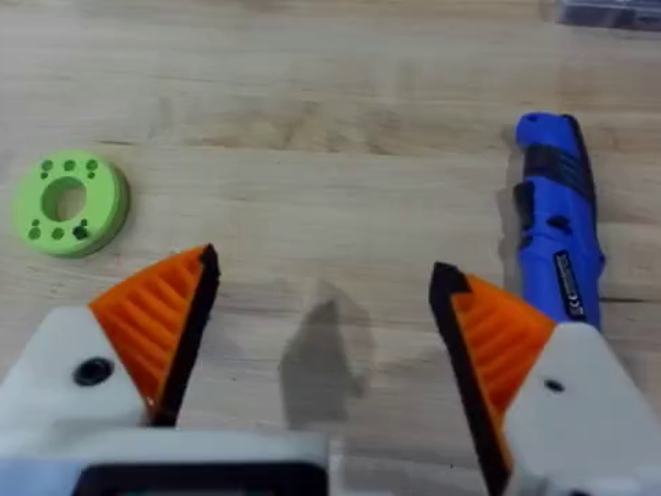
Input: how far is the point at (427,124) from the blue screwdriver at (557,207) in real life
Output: 121 mm.
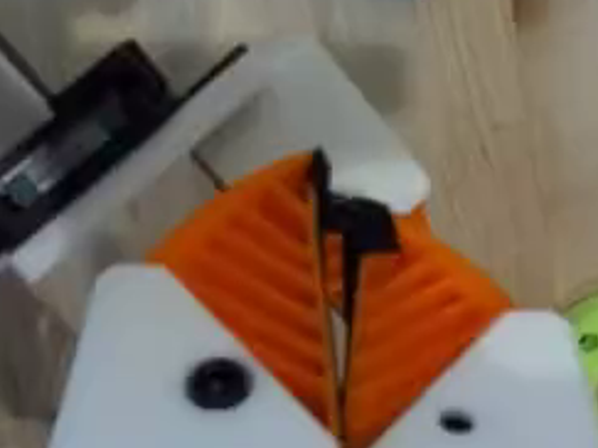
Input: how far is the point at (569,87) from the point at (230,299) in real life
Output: 296 mm.
